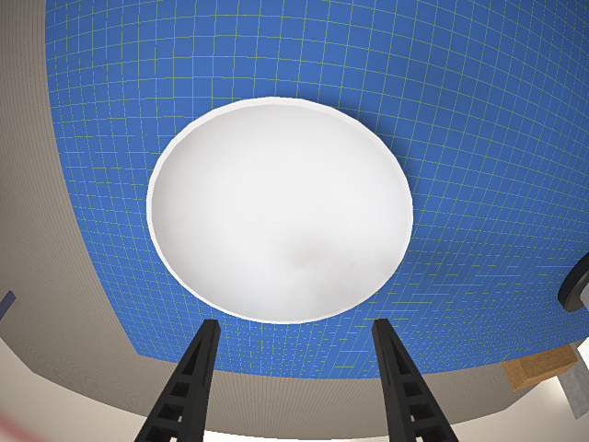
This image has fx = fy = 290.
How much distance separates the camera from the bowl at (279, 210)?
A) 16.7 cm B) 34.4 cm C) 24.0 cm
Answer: A
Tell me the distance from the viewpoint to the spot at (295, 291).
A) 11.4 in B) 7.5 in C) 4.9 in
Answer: B
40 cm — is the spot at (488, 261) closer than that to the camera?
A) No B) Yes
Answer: B
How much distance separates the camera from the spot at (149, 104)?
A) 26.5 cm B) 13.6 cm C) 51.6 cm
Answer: B
